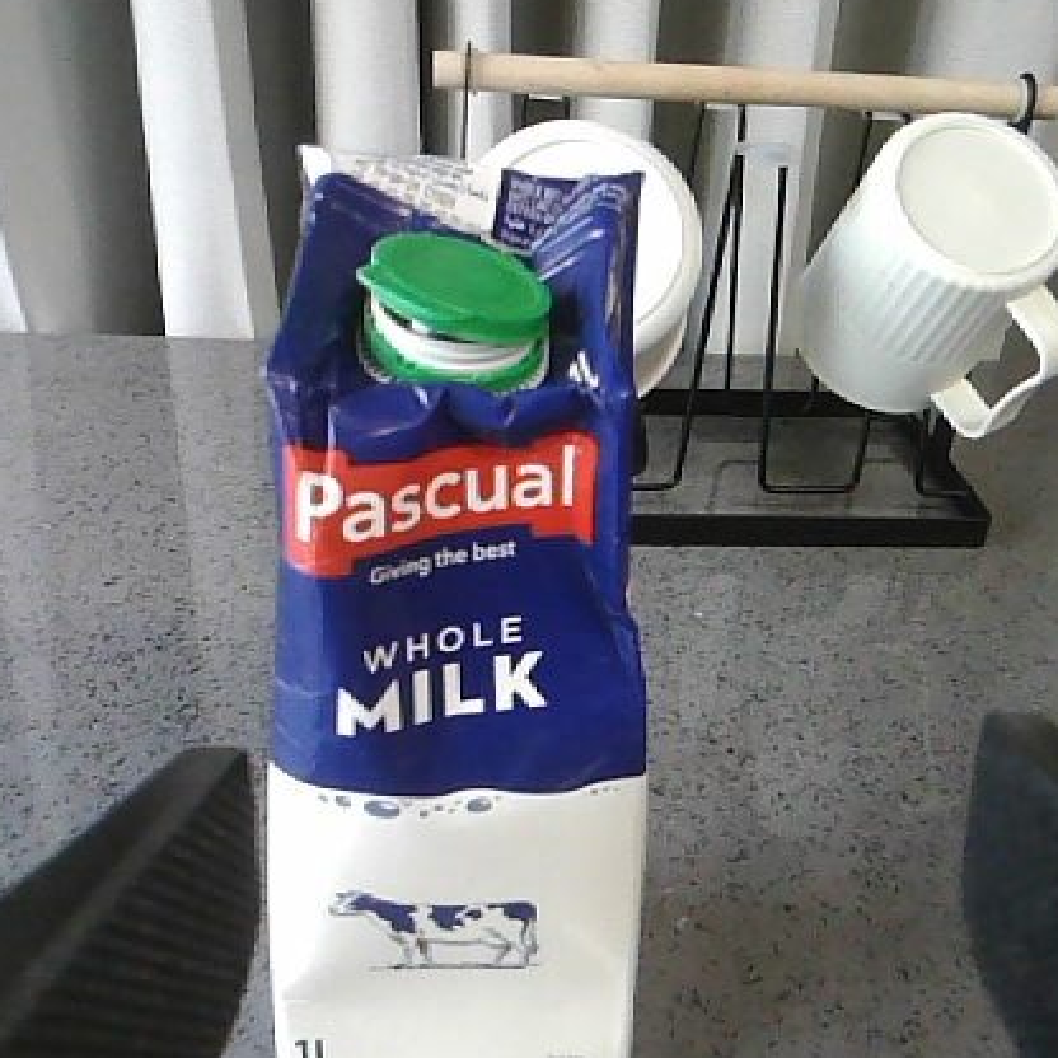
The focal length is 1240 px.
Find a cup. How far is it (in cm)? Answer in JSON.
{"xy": [954, 227], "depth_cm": 43.3}
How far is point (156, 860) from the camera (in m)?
0.086
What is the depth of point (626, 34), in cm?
59.0
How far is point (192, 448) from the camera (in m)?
0.549
